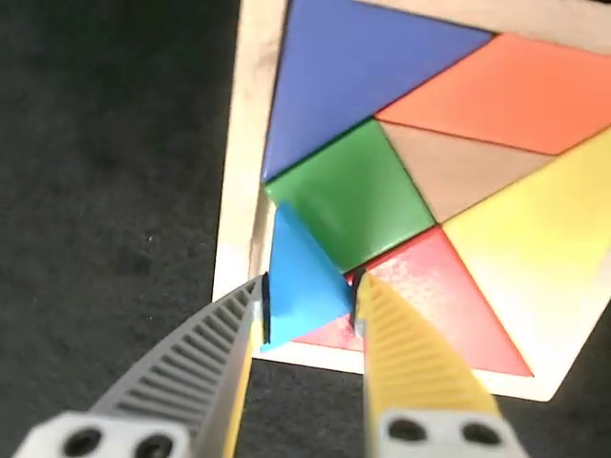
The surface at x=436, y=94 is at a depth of 10.9cm.
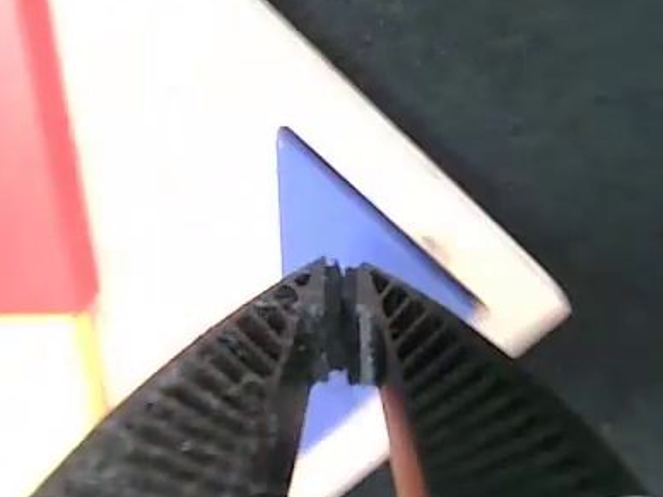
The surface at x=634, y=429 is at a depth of 15.7cm.
